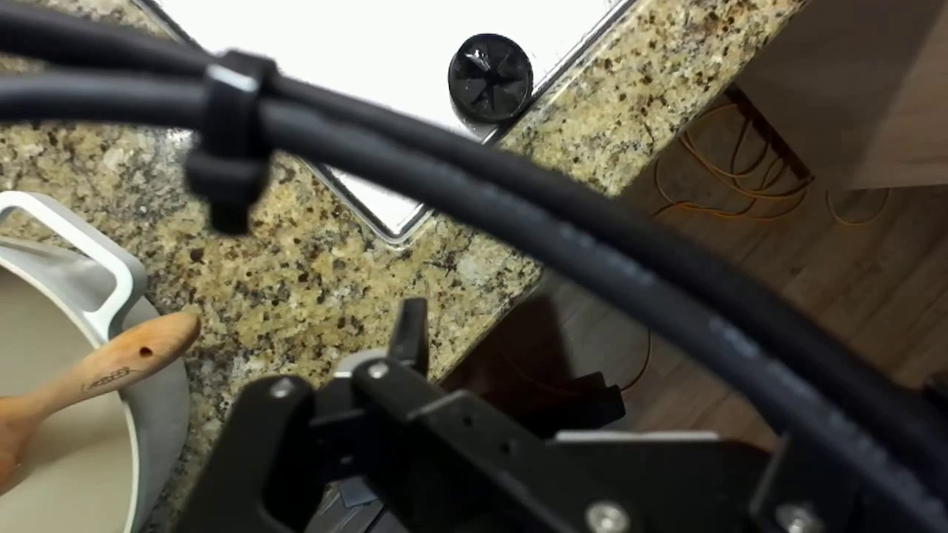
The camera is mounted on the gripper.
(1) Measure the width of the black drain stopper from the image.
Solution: 2.4 in
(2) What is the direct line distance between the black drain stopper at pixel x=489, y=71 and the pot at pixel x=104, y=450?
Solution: 14.7 in
